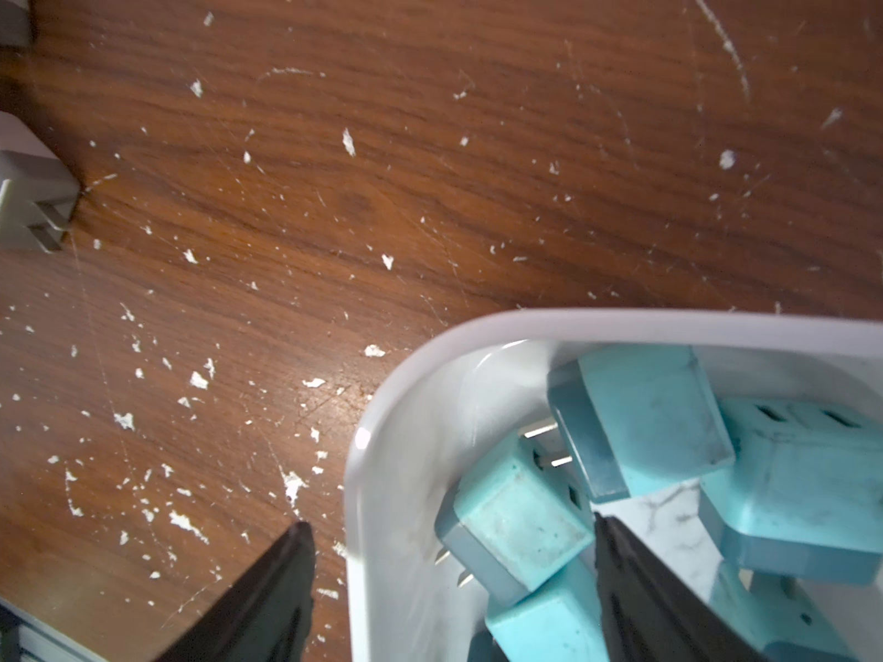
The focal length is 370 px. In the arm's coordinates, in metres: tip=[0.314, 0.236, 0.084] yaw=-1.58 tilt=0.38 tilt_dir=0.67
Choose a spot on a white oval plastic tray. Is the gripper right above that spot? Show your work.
White oval plastic tray: at (475, 398)
Spot straight below the gripper: (471, 437)
Gap right in the picture ≈ 0.002 m
Gap up in the picture ≈ 0.016 m
Picture right, in the arm's axes = (cos(yaw), sin(yaw)) = (cos(-1.58), sin(-1.58)) = (-0.009, -1.000)
Picture up, in the arm's axes = (-sin(yaw), cos(yaw)) = (1.000, -0.009)
Move = gap right × picture right + gap up × picture up = 0.002 × (-0.009, -1.000) + 0.016 × (1.000, -0.009) = (0.016, -0.002) m
New position = tip + move = (0.314, 0.236) + (0.016, -0.002) = (0.330, 0.234) m
Length of the move = √(0.016² + (-0.002)²) = 0.016 m
Lined up (within 0.02 m)? 0.016 < 0.02, so yes
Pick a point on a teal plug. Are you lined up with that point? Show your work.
Teal plug: at (795, 511)
Spot straight below the gripper: (471, 437)
Gap right in the picture ≈ 0.099 m
Gap up in the picture ≈ 0.000 m
Picture right, in the arm's axes = (cos(yaw), sin(yaw)) = (cos(-1.58), sin(-1.58)) = (-0.009, -1.000)
Picture up, in the arm's axes = (-sin(yaw), cos(yaw)) = (1.000, -0.009)
Move = gap right × picture right + gap up × picture up = 0.099 × (-0.009, -1.000) + 0.000 × (1.000, -0.009) = (-0.001, -0.099) m
New position = tip + move = (0.314, 0.236) + (-0.001, -0.099) = (0.313, 0.137) m
Length of the move = √((-0.001)² + (-0.099)²) = 0.099 m
Lined up (within 0.02 m)? 0.099 ≥ 0.02, so no
